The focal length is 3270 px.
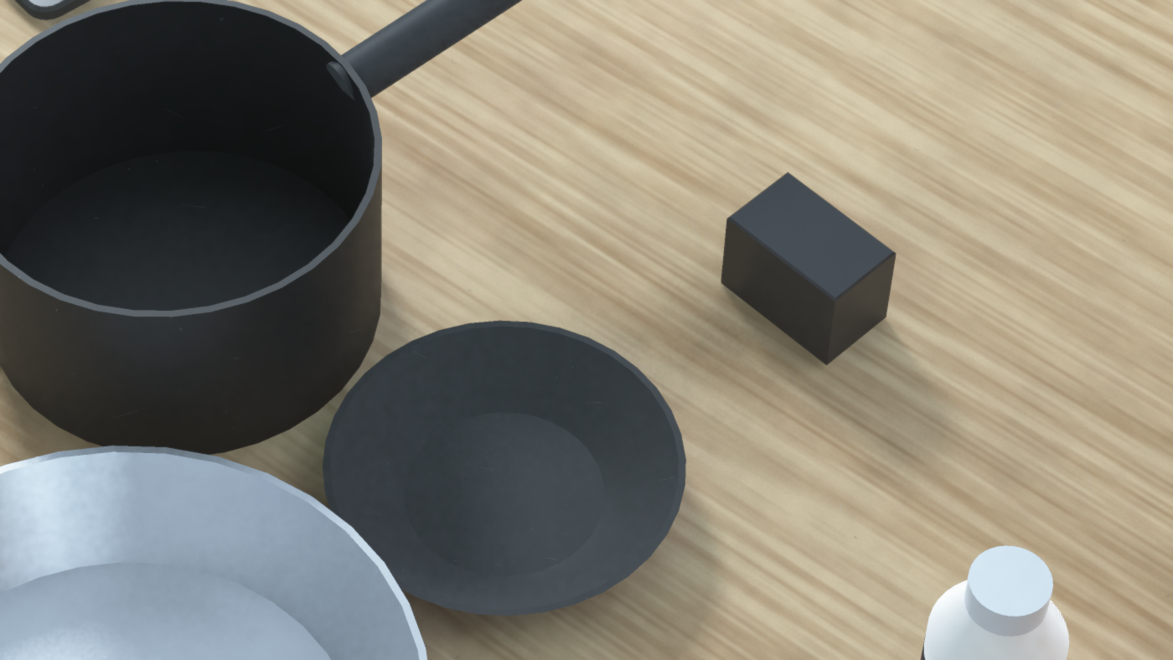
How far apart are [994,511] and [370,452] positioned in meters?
0.25

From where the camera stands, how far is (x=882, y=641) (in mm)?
1278

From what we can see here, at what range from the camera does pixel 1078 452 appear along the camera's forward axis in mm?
1337

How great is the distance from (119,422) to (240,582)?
3.34 inches

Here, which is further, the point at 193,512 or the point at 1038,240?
the point at 1038,240

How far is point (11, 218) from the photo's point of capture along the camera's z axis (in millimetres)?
1377

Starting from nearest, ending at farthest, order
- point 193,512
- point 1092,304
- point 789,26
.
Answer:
point 193,512 < point 1092,304 < point 789,26

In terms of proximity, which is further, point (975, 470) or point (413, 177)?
point (413, 177)

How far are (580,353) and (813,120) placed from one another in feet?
0.60

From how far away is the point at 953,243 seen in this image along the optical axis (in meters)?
1.41

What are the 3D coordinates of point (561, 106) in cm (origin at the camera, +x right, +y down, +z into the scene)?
(-1.1, -9.9, 144.8)

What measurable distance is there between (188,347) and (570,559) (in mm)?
172

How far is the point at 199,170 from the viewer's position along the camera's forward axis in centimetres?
141.4

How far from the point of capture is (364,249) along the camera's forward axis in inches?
51.22

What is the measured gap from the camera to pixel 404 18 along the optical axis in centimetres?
134.2

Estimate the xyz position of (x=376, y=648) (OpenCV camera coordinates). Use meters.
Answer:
(-0.080, 0.121, 1.240)

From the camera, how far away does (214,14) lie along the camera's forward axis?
1.35 m
